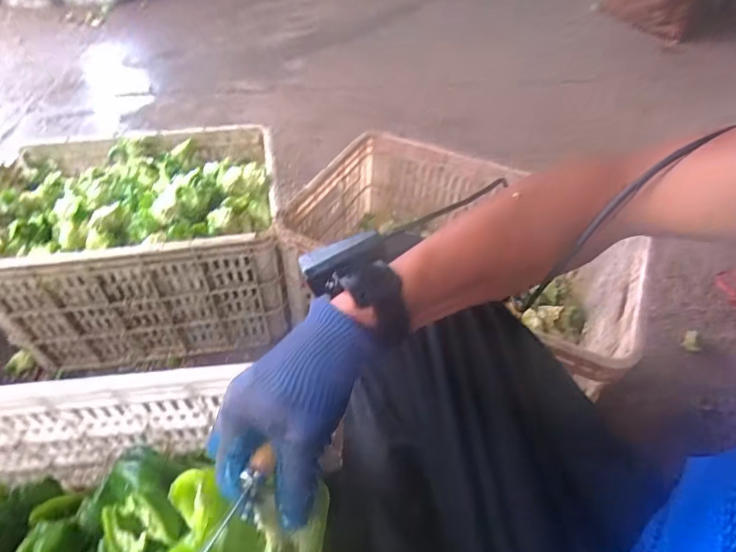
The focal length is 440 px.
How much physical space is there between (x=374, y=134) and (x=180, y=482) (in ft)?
2.206

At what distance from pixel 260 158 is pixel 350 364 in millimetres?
719

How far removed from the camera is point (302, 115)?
134.5 centimetres

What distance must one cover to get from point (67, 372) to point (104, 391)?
0.406 metres

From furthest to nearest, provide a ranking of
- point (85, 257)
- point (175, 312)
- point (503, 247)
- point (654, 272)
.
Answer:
point (175, 312)
point (85, 257)
point (654, 272)
point (503, 247)

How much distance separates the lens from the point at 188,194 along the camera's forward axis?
67.5 cm

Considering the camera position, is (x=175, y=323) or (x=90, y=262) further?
(x=175, y=323)

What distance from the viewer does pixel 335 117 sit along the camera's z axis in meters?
1.244

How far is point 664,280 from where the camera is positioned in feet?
1.624

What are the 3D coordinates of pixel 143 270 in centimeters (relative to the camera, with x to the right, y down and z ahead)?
(-34.3, -0.7, 65.1)

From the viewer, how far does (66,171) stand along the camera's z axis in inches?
33.27

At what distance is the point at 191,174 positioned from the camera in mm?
729

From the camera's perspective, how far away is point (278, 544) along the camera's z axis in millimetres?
290

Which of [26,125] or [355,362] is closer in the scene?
[355,362]

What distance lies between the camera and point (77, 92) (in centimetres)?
153.9

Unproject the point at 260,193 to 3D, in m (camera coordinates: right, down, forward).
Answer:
(-0.178, -0.134, 0.715)

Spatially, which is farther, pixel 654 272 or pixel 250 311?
pixel 250 311

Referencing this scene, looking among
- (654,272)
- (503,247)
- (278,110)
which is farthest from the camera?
(278,110)

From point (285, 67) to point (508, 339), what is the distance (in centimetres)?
140.6

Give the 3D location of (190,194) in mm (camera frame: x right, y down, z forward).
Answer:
(-280, -128, 679)

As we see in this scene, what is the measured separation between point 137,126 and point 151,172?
72.7cm

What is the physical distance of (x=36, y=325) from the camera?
0.695m

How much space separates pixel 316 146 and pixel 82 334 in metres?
0.709
